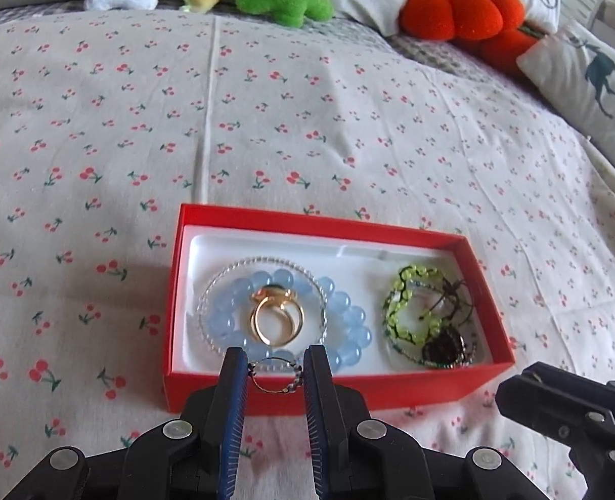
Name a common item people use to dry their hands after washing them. A towel
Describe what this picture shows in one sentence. A black robotic gripper holds a small ring-shaped piece of jewelry in front of a red-rimmed box of bracelets and rings on a cherry-patterned cloth, with plush items in the background.
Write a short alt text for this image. A gripper holding a small ring by an open box of jewelry.
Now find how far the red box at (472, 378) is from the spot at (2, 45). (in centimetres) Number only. 54.2
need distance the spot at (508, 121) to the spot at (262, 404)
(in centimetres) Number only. 52.1
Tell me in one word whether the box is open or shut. Open
